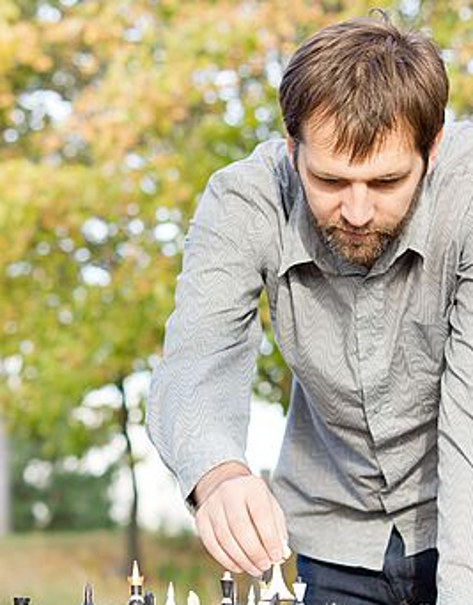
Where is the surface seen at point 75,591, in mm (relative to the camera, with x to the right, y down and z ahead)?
(-1255, 2246, 14610)

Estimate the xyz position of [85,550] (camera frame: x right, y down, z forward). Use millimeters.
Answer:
(-1456, 2396, 18157)

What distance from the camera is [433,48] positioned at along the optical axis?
3.26 meters

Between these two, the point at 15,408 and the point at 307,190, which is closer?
the point at 307,190

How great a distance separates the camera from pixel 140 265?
11701 mm

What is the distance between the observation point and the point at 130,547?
14.6m

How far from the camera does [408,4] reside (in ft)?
36.2

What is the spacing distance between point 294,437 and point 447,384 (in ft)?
1.63

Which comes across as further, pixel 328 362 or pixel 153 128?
pixel 153 128

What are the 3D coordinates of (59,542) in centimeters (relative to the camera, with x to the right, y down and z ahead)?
(-171, 230, 1812)

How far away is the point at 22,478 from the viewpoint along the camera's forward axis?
20310 mm

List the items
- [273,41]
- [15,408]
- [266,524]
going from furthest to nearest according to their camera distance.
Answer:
[15,408], [273,41], [266,524]

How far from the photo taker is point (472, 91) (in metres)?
10.4

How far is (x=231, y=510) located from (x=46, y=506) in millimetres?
17481

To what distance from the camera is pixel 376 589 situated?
3.60 meters

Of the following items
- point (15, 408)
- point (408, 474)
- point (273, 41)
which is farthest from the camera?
point (15, 408)

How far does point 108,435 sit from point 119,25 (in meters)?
4.51

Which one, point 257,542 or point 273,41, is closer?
point 257,542

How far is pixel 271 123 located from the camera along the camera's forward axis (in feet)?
35.6

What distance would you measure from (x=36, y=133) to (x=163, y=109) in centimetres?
148

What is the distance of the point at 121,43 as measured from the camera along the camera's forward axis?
11793mm

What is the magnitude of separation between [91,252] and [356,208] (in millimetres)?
8952

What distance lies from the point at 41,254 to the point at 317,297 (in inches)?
340
